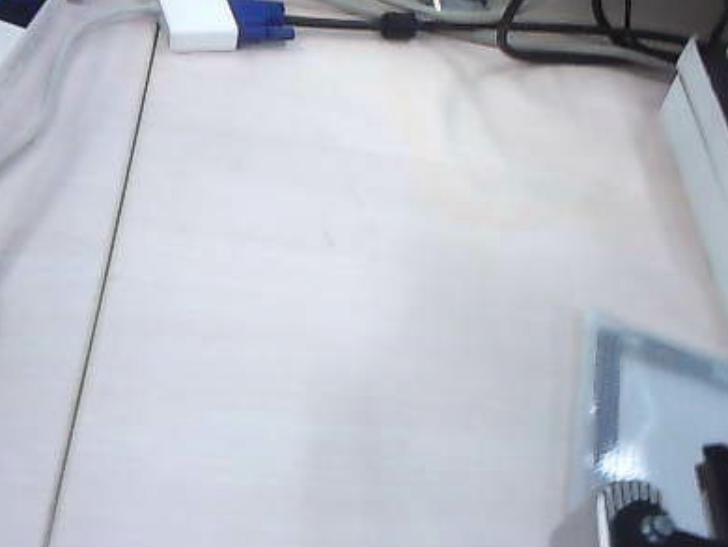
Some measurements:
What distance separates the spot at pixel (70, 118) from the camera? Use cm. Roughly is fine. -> The spot at pixel (70, 118) sits about 42 centimeters away.
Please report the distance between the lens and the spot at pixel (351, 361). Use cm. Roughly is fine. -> The depth is 37 centimeters.
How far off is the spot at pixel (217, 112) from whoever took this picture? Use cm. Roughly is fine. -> Its depth is about 45 centimeters.
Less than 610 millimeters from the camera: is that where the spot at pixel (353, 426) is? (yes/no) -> yes
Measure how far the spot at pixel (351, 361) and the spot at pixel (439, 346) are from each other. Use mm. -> It comes to 44 millimeters.
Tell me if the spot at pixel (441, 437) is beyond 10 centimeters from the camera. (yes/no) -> yes
